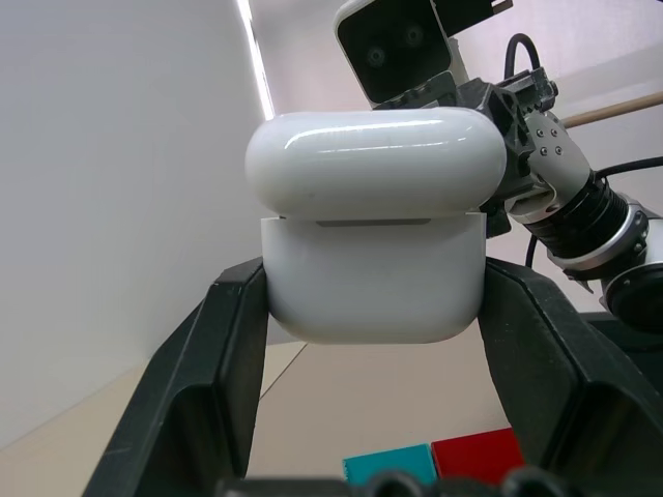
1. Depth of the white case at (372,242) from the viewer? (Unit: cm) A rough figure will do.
It's 9 cm away.
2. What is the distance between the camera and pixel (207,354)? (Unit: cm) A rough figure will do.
Somewhere near 6 cm.
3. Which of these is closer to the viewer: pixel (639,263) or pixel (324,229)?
Pixel (324,229) is closest.
